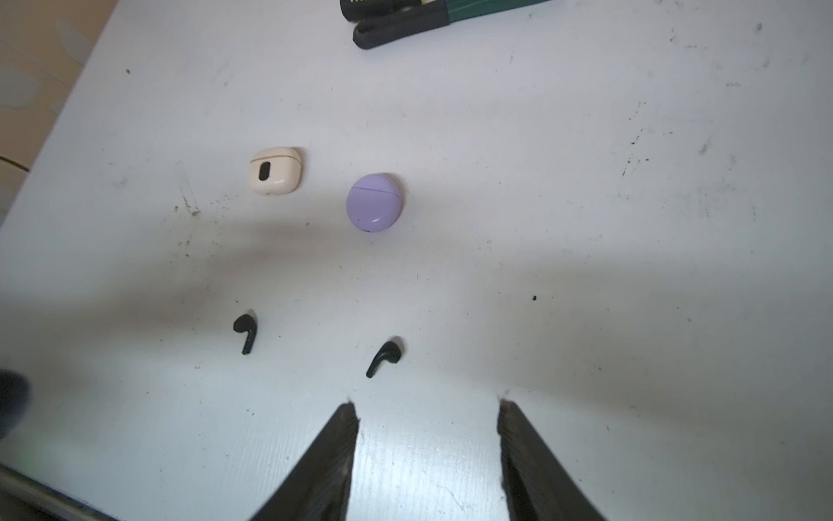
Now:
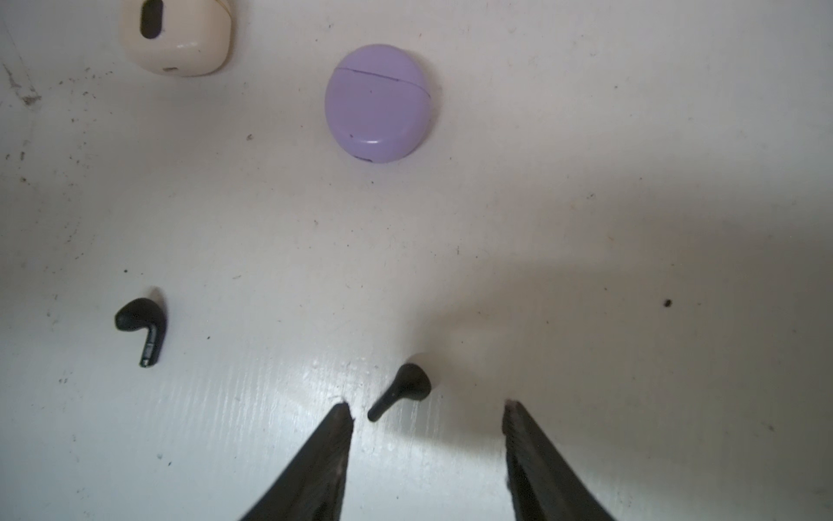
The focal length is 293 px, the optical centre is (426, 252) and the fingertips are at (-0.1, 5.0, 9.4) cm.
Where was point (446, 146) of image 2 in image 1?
[410, 220]
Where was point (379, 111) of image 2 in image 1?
[372, 206]
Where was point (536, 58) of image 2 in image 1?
[457, 171]
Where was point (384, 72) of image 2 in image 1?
[375, 188]
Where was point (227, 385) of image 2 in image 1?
[289, 364]
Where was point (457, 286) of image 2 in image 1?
[417, 296]
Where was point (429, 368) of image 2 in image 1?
[400, 344]
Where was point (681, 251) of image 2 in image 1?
[540, 267]
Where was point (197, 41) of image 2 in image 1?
[284, 179]
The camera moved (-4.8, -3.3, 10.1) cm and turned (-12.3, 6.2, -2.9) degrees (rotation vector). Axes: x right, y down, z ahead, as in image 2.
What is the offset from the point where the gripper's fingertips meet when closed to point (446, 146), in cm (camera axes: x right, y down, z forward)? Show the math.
Match in image 1: (410, 220)
Lens distortion: small
Without the rotation = (410, 220) rotated by (12.3, -6.2, 2.9) degrees = (380, 151)
Disparity in x = 380 - 446 = -66 px
Pixels from centre = 380 - 426 = -46 px
Depth = (focal length * move right - pixels from centre * move ahead) / disparity = (293 * (-4.8) - (-46) * 10.1) / (-66) = (-1406.4 - (-464.6)) / (-66) = -941.8 / (-66) = 14.3 cm
Right of the camera ≈ 1.0 cm
Down from the camera ≈ -4.8 cm
Offset = (right, down, depth) - fingertips = (1.0, -4.8, 14.3) - (-0.1, 5.0, 9.4) = (1.1, -9.8, 4.9) cm
If I closed now, would that point be between the fingertips? no
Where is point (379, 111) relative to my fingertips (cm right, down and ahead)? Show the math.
Match in image 1: (372, 206)
Lens distortion: small
Without the rotation = (372, 206) rotated by (12.3, -6.2, 2.9) degrees = (338, 132)
Disparity in x = 338 - 379 = -41 px
Pixels from centre = 338 - 426 = -88 px
Depth = (focal length * move right - pixels from centre * move ahead) / disparity = (293 * (-4.8) - (-88) * 10.1) / (-41) = (-1406.4 - (-888.8)) / (-41) = -517.6 / (-41) = 12.6 cm
Right of the camera ≈ -2.1 cm
Down from the camera ≈ -5.7 cm
Offset = (right, down, depth) - fingertips = (-2.1, -5.7, 12.6) - (-0.1, 5.0, 9.4) = (-2.0, -10.7, 3.2) cm
If I closed now, would that point be between the fingertips? no
